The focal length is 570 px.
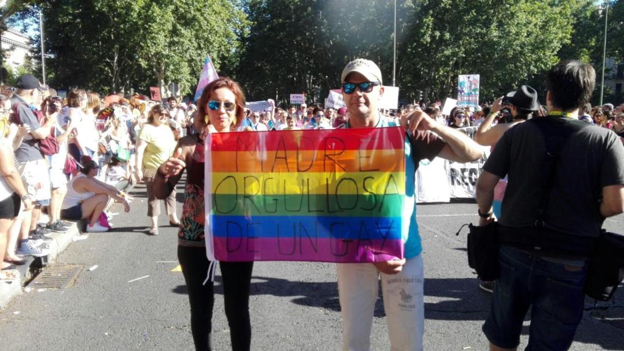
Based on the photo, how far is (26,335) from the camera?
4281 millimetres

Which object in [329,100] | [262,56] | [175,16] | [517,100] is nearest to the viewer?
[517,100]

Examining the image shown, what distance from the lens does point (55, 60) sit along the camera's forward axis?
41188 mm

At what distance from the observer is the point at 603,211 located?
2.64 metres

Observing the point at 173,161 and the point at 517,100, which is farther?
the point at 517,100

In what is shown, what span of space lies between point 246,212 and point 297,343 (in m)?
1.51

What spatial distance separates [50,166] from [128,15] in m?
29.4

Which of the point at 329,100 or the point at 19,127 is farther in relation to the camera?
the point at 329,100

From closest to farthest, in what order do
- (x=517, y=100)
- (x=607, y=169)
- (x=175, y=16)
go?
(x=607, y=169), (x=517, y=100), (x=175, y=16)

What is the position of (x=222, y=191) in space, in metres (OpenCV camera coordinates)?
(-0.48, 0.08, 3.05)

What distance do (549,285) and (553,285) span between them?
1cm

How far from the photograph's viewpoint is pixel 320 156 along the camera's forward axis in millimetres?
2953

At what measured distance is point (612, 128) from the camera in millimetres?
11273

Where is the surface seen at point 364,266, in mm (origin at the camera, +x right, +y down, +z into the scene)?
(264, 457, 2852)

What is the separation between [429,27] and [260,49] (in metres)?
15.0

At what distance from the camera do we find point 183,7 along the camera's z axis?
38.4m

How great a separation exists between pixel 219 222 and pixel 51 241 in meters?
4.42

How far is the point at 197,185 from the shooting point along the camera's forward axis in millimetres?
3137

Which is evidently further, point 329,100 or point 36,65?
point 36,65

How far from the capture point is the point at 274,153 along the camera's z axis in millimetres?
3039

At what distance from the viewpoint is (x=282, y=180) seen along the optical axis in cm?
302

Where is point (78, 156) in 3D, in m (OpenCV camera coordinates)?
(-3.99, -0.33, 9.72)

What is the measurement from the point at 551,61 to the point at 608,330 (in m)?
44.0
